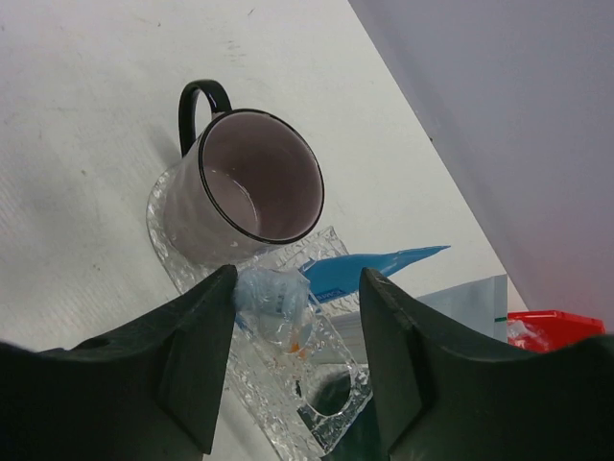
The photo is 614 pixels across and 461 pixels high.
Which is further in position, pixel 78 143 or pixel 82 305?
pixel 78 143

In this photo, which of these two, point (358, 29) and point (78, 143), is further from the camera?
point (358, 29)

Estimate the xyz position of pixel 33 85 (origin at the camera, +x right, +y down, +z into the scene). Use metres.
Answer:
(-0.184, -0.097, 0.252)

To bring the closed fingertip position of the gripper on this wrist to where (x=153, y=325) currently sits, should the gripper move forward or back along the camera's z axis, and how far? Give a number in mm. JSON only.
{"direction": "back", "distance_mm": 62}

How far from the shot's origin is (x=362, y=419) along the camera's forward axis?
0.246 meters

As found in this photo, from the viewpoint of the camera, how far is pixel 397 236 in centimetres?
43.2

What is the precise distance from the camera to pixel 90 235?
24.6cm

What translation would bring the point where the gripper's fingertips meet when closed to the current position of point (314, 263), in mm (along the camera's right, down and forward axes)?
(9, 3, 88)

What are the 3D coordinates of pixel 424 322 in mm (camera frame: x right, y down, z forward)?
(28, 22, 89)

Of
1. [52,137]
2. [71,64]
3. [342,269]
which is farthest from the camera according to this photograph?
[71,64]

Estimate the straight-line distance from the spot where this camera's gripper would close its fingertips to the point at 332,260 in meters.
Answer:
0.078

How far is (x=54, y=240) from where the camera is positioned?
0.233 meters

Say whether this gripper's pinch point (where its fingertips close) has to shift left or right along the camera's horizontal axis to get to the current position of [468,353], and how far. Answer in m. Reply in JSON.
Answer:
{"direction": "right", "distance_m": 0.032}

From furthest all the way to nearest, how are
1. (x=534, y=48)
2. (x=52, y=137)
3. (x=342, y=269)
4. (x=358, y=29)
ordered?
(x=358, y=29)
(x=534, y=48)
(x=52, y=137)
(x=342, y=269)

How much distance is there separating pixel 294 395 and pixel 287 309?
85 mm

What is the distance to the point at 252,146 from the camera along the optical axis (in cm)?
27.1

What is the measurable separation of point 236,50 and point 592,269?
541 millimetres

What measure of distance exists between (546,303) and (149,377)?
26.04 inches

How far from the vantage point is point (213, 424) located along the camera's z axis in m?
0.114

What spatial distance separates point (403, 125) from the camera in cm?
51.0

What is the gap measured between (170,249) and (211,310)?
17.6 centimetres

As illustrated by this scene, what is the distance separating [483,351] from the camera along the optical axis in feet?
0.221

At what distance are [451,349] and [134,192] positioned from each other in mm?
256

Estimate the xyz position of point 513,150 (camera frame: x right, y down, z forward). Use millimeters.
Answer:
(286, -108, 514)

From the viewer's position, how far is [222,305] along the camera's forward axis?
4.87 inches

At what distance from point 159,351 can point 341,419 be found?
17.8cm

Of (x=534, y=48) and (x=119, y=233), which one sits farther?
(x=534, y=48)
